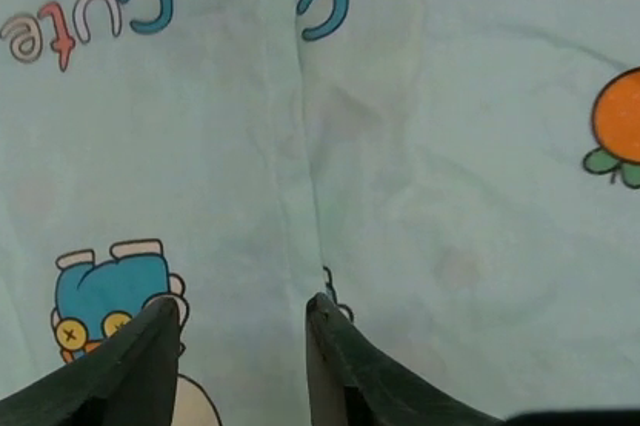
Input: How far must the arm move sideways so the gripper is aligned with the cloth at [80, 88] in m? Round it. Positive means right.
Output: -0.07
Input: How far back from the lens is the cloth at [80, 88] in m? Round it.
Output: 0.26
